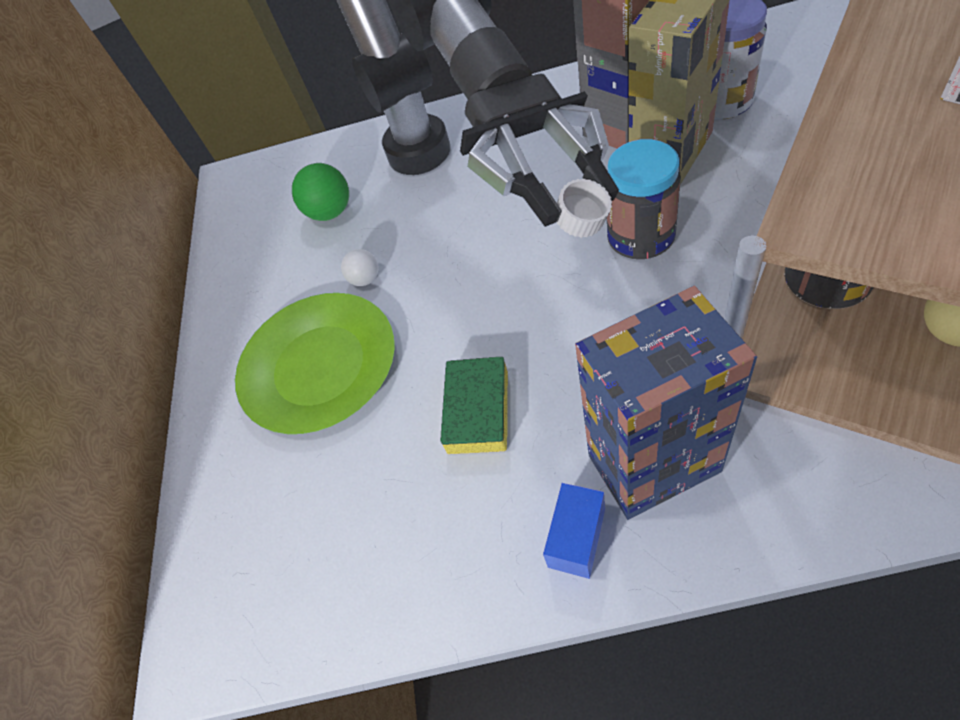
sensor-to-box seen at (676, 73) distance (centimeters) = 59.5
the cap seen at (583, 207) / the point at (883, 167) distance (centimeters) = 19.8
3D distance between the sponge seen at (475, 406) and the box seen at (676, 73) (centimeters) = 35.7
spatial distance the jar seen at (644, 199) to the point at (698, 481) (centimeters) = 25.5
